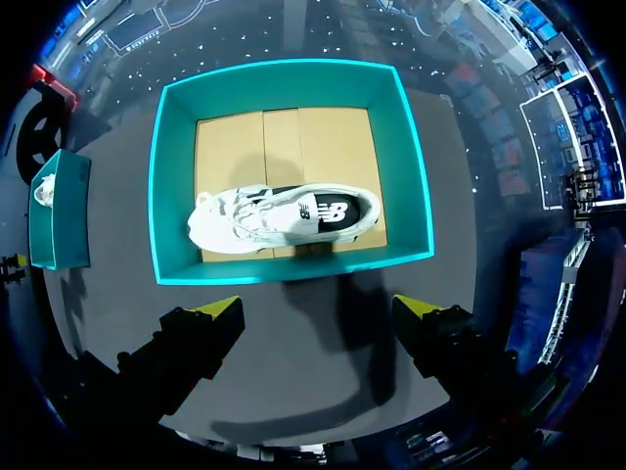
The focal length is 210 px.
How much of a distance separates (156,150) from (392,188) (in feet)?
1.228

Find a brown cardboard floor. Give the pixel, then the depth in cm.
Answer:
[285, 147], 36.0 cm

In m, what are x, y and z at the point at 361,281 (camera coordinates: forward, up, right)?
(0.377, -0.105, 0.083)

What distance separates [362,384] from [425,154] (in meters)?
0.551

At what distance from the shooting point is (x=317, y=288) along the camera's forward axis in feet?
1.203

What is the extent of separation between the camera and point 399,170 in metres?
0.303

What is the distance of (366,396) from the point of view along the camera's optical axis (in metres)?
0.376

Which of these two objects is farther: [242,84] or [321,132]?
[321,132]

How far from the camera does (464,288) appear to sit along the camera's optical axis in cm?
40.9

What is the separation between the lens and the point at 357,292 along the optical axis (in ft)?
1.232

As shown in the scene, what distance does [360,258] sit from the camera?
0.879ft

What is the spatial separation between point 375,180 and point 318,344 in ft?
1.113

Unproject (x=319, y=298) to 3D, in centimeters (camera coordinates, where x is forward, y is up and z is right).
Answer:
(36.7, -13.3, 0.4)

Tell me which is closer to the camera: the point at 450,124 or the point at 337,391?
the point at 337,391

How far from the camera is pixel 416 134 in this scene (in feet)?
0.809

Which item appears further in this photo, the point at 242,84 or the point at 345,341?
the point at 345,341

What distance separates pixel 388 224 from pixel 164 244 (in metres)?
0.368

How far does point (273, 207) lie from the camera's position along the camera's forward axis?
0.270 m
